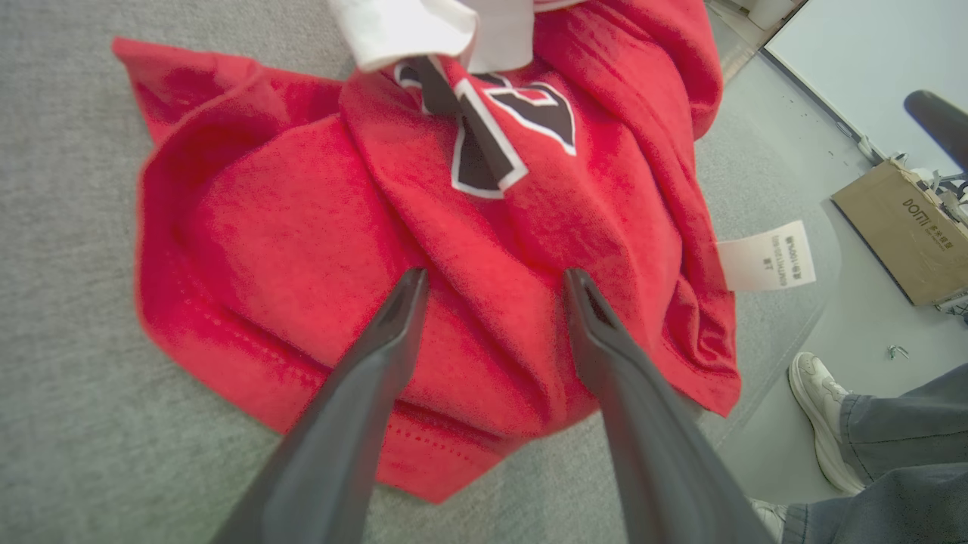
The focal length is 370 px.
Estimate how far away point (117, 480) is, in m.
0.067
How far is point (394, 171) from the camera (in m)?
0.097
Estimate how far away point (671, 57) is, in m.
0.163
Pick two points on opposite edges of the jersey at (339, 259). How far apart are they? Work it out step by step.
Actual size ≈ 17.3 cm
Edges: (136, 297), (700, 192)
Apparent size = √((700 − 136)² + (297 − 192)²) = 574 px
